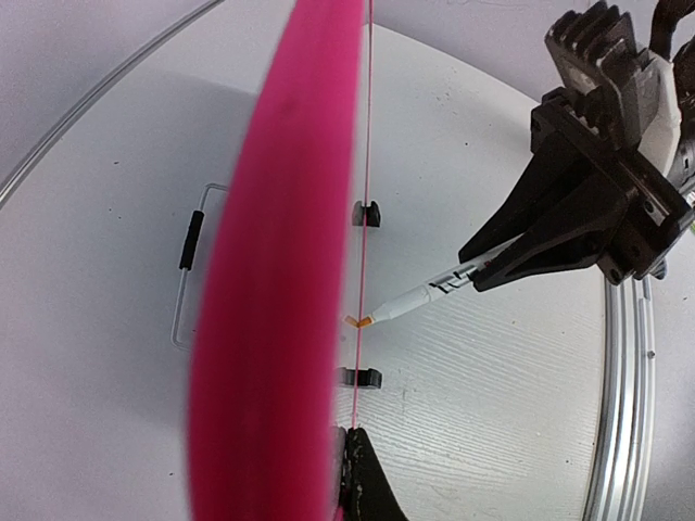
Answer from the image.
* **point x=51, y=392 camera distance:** 23.1 centimeters
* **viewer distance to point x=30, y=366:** 23.5 centimeters
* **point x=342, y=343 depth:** 30.6 centimeters
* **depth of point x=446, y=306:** 34.3 centimeters
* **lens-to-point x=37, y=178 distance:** 31.2 centimeters
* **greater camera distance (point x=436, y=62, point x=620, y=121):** point x=436, y=62
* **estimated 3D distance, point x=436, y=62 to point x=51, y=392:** 67.3 centimeters
